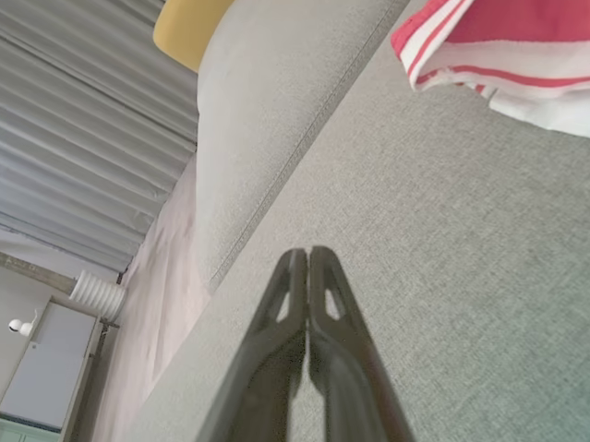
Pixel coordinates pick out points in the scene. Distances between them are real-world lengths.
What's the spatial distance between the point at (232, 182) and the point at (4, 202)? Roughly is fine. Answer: Roughly 3.69 m
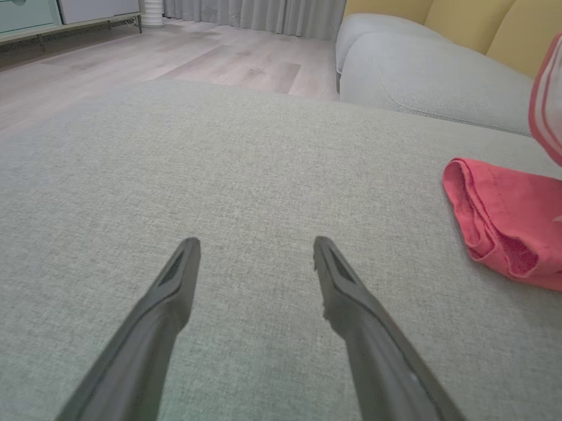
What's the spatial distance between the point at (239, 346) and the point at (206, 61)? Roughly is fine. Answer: Roughly 2.14 m
